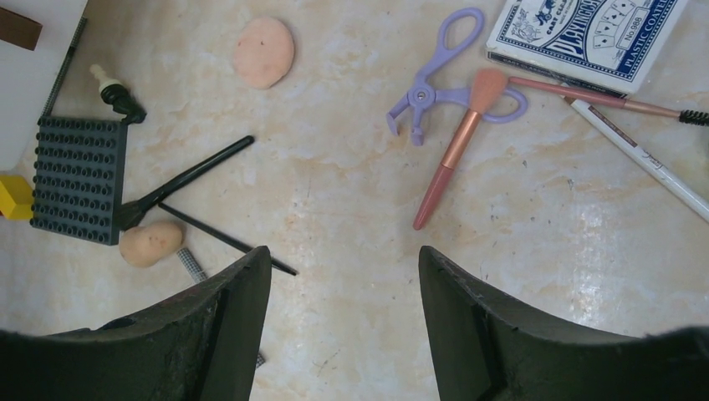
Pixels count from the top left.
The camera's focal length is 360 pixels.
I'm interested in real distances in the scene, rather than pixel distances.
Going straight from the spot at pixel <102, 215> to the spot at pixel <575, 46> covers 0.44 m.
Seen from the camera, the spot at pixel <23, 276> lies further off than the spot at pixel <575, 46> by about 0.22 m.
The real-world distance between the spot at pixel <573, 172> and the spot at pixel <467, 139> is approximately 0.07 m.
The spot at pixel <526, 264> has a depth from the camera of 0.24 m.
